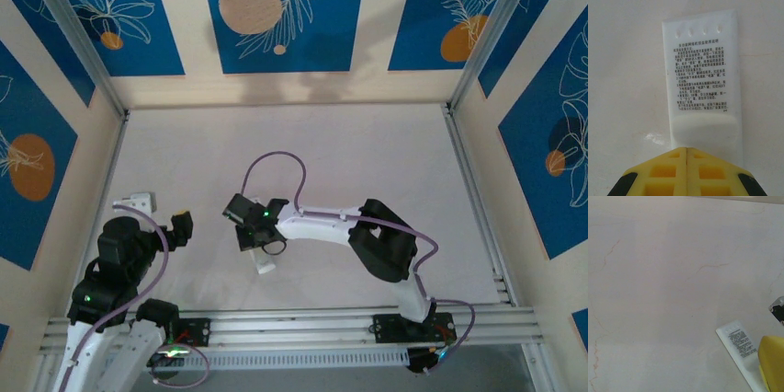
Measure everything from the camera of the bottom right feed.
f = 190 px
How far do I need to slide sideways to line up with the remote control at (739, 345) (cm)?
Right 13 centimeters.
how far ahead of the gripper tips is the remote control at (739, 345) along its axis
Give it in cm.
Roughly 17 centimeters.
